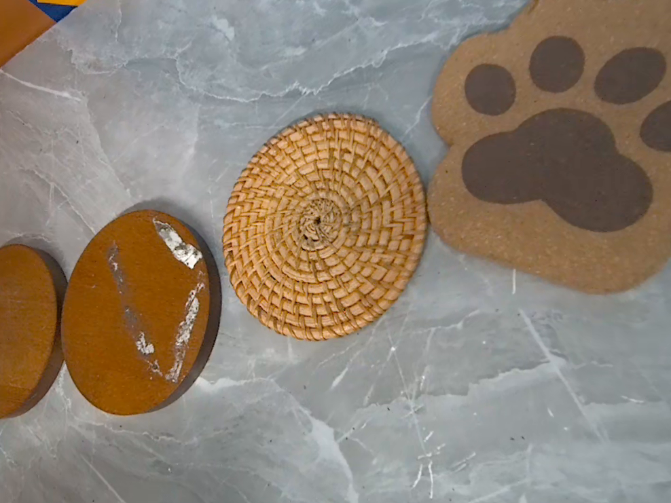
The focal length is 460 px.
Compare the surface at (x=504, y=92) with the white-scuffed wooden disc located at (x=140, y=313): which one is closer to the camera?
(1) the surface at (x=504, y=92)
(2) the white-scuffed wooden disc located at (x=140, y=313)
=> (1) the surface at (x=504, y=92)
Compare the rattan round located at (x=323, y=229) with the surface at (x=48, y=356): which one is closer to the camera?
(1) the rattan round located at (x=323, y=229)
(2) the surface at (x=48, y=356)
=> (1) the rattan round located at (x=323, y=229)
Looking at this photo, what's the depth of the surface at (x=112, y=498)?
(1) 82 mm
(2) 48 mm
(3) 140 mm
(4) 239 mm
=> (4) 239 mm
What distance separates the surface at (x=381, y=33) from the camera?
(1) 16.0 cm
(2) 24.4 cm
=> (2) 24.4 cm
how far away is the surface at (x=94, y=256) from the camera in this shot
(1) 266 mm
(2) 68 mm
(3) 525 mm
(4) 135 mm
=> (1) 266 mm
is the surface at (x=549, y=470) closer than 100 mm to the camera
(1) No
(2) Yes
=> (1) No
